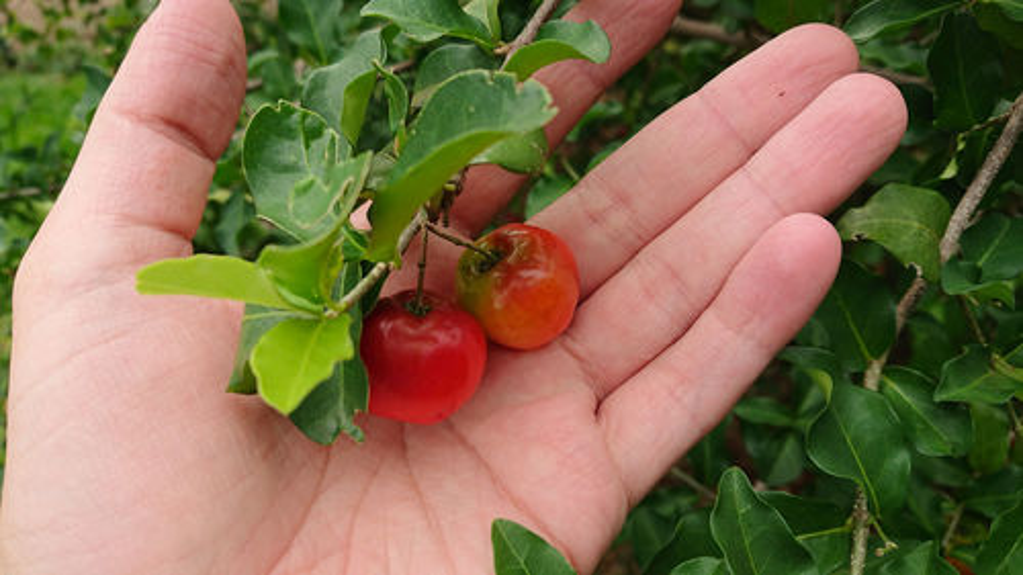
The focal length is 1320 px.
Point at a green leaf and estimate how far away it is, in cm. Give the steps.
Pixel: (453, 144)
Edge pixels: (371, 236), (530, 80)
Apparent size = sqrt((530 - 371)**2 + (236 - 80)**2) = 223 px
True size ~ 3.2 cm
Distance from the camera = focal length * true size / apparent size = 1320 * 3.2 / 223 = 18.9 cm
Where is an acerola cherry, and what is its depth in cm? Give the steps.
Pixel: (422, 357)
Edge pixels: (412, 291), (424, 422)
Apparent size = sqrt((424 - 412)**2 + (422 - 291)**2) = 132 px
True size ~ 2.3 cm
Distance from the camera = focal length * true size / apparent size = 1320 * 2.3 / 132 = 23.0 cm
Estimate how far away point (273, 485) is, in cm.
23.6
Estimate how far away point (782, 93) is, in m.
0.277
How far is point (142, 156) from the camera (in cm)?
24.1
